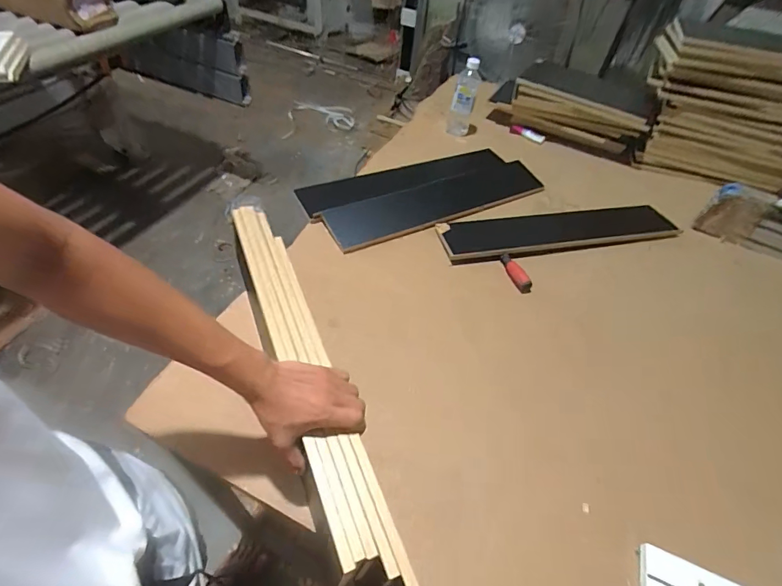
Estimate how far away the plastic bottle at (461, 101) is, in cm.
115.5
